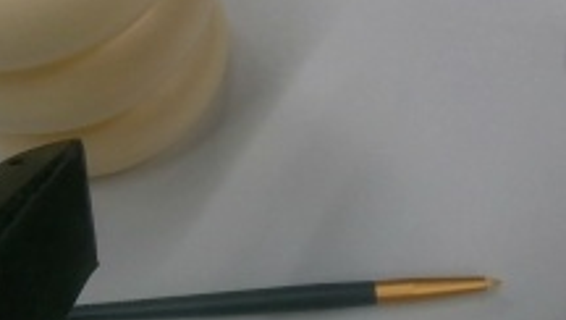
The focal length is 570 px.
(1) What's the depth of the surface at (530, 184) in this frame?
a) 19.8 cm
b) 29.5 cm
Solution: a)
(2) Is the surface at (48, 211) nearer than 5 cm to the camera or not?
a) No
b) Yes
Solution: a)
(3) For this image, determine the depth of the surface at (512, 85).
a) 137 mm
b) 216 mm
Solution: b)
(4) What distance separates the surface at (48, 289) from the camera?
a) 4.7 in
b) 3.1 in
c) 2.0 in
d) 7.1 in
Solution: b)
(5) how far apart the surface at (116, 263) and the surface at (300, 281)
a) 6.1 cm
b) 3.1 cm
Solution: a)
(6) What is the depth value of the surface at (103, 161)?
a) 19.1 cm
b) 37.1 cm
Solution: a)
